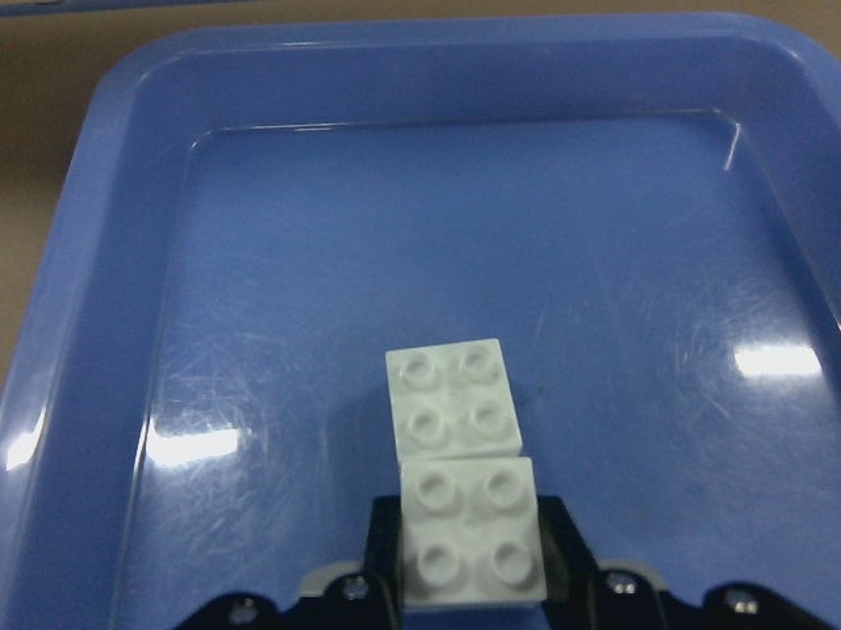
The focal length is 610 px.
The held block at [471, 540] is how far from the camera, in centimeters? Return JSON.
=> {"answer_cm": 14.0}
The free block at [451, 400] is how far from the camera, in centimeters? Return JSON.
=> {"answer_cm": 15.9}
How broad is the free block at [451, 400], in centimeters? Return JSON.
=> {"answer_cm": 3.1}
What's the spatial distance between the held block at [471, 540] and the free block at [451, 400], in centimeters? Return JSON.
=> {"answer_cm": 3.5}
